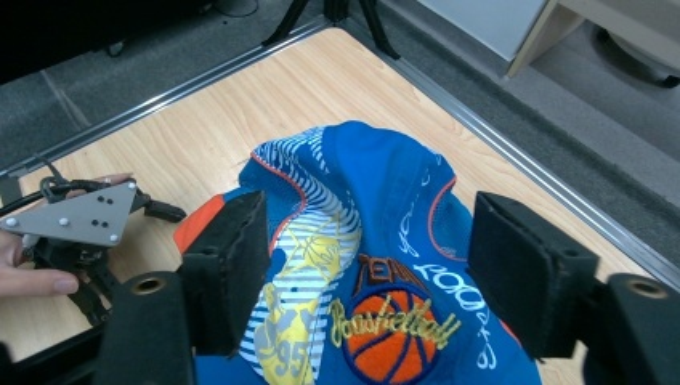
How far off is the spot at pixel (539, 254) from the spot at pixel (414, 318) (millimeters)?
50 mm

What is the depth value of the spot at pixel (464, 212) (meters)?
0.213 m

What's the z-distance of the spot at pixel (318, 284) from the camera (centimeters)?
12.8 cm

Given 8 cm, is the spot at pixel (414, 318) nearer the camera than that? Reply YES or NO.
NO

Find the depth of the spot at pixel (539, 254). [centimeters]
7.0 cm

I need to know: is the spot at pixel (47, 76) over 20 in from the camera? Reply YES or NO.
YES

